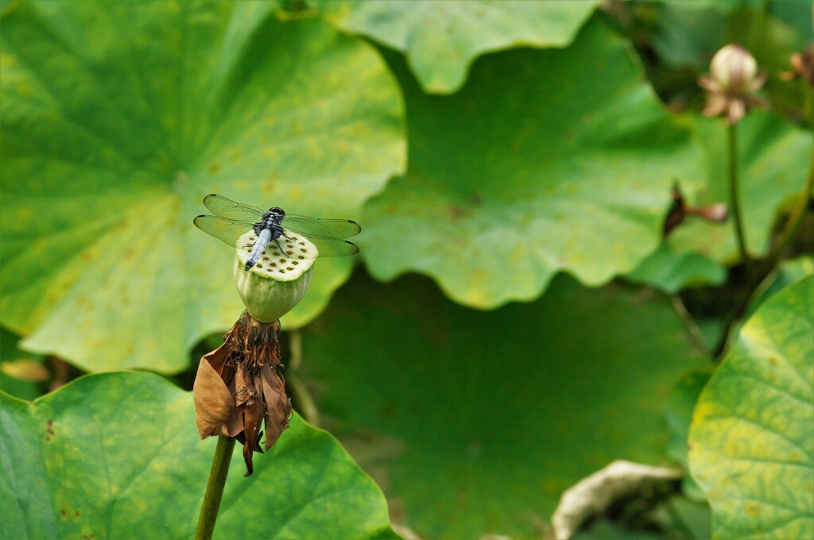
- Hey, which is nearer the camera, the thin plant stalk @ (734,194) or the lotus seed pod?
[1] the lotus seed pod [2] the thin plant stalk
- 1
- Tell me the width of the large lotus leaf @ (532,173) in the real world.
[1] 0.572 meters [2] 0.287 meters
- 2
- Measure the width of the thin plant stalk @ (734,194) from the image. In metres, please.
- 0.007 meters
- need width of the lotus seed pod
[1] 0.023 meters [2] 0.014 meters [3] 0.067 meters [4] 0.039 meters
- 4
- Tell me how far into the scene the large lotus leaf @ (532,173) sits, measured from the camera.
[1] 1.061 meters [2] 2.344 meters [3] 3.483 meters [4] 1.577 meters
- 1
